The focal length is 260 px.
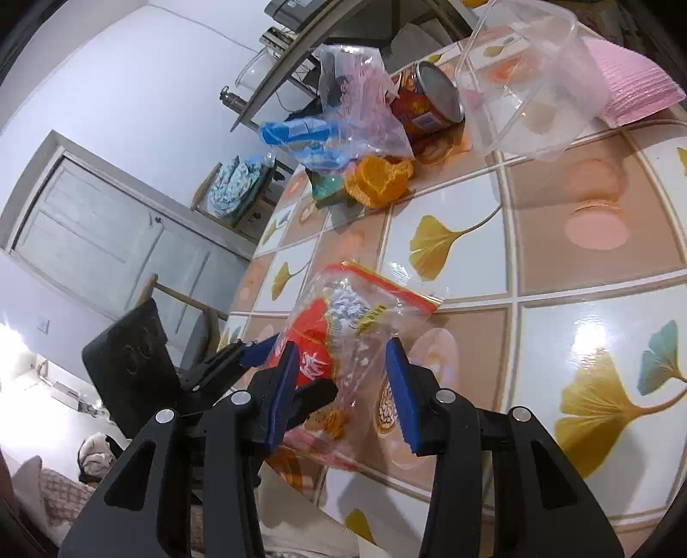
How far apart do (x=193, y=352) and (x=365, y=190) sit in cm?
95.5

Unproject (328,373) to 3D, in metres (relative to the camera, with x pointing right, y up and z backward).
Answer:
(-0.007, -0.050, -0.142)

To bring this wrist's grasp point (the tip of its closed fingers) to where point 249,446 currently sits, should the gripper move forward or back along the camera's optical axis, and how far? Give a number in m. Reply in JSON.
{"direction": "back", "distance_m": 0.067}

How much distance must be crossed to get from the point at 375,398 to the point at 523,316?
0.093 meters

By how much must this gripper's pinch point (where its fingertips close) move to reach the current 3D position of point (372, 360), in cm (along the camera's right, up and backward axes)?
(1.7, -0.7, -1.5)

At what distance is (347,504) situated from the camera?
11.9 cm

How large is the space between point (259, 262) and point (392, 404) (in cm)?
32.6

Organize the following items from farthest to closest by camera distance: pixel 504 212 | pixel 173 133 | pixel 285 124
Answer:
pixel 173 133 > pixel 285 124 > pixel 504 212

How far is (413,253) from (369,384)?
92 millimetres

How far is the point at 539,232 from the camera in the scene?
10.8 cm

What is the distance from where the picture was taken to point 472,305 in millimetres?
126

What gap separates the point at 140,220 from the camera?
1406mm

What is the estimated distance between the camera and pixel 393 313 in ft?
0.476

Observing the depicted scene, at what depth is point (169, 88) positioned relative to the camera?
118.7 centimetres

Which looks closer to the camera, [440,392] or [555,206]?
[440,392]

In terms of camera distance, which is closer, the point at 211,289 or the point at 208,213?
the point at 208,213

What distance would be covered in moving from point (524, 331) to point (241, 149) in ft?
6.205

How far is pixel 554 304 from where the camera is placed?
90 millimetres

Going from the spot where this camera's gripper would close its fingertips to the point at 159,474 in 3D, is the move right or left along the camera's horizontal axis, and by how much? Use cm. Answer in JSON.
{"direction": "left", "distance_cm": 4.7}

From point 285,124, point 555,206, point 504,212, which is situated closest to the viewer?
point 555,206

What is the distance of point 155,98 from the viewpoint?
3.714 ft

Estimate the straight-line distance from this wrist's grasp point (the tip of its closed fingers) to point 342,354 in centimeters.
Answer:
1.5

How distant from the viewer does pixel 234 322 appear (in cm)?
36.5

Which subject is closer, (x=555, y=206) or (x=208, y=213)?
(x=555, y=206)

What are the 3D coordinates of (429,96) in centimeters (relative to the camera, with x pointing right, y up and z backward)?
(7.1, 15.0, -16.3)

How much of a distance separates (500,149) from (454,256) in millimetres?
94

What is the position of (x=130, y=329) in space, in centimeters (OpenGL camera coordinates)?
(-12.9, -2.8, -12.3)
